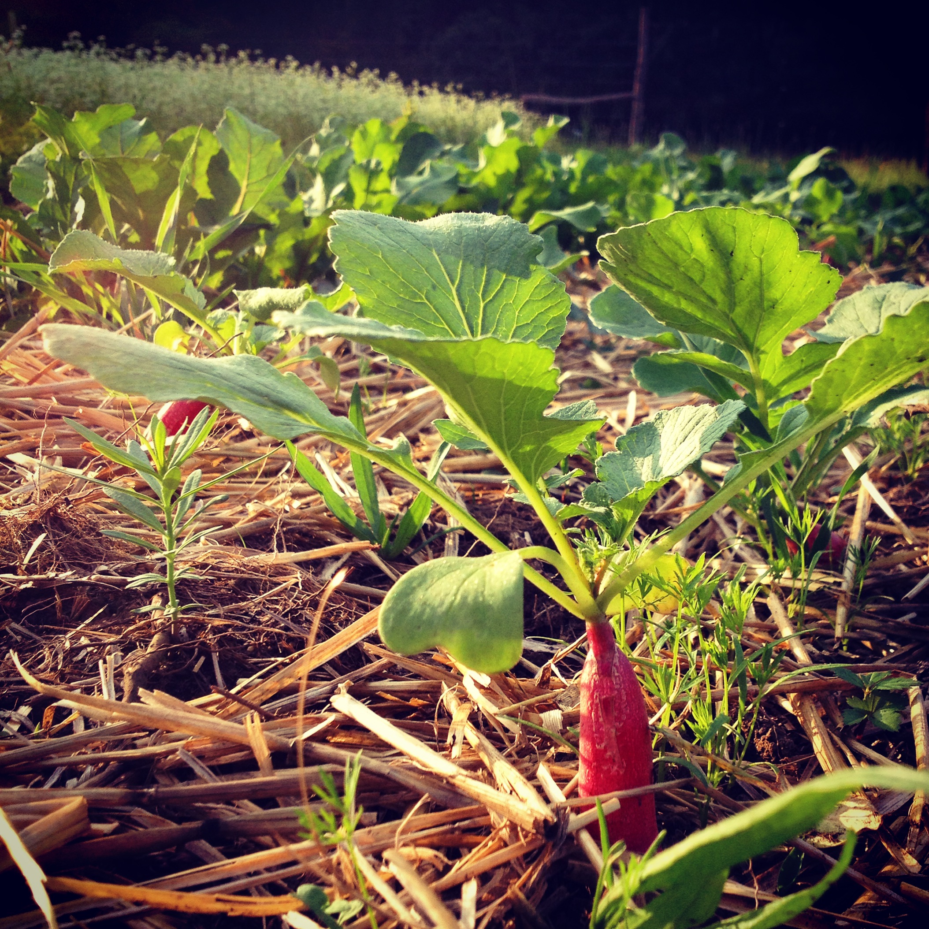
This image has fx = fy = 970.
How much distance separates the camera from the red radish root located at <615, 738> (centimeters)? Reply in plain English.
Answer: Somewhere near 26.9 centimetres.
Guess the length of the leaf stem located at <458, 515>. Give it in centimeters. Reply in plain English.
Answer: Roughly 9.6 centimetres at its longest.
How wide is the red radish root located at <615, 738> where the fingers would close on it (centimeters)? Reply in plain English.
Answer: I'd estimate 1.9 centimetres.
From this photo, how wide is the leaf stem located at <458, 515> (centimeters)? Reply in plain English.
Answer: Something like 0.4 centimetres.
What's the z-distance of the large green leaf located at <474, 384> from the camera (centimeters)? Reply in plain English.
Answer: 25.7 centimetres from the camera.
